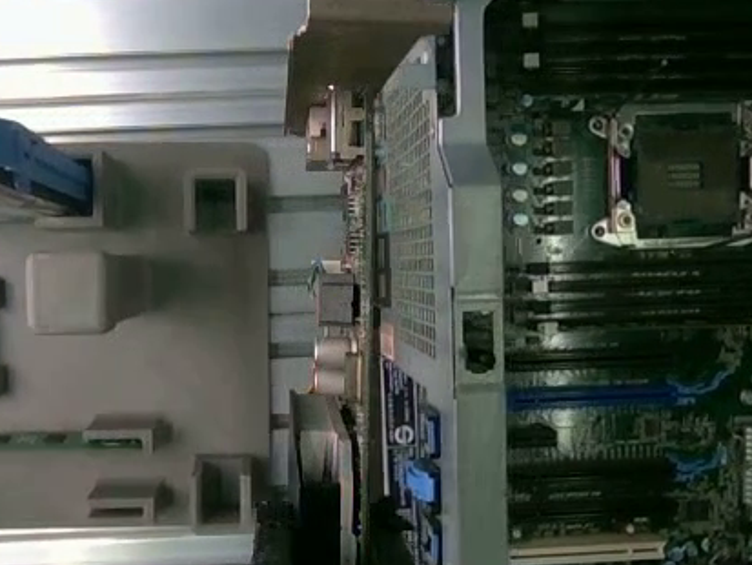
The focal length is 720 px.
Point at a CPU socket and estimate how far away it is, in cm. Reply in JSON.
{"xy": [687, 174], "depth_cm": 37.7}
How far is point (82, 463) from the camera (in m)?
0.389
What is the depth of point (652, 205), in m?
0.378
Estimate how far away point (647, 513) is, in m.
0.387
